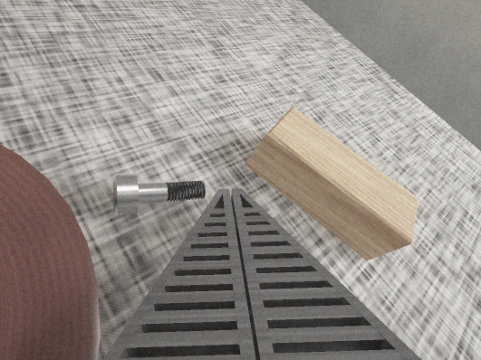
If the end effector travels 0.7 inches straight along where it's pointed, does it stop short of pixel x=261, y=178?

yes

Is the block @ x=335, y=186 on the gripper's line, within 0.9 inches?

no

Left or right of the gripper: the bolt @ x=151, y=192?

left

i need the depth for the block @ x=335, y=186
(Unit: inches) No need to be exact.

5

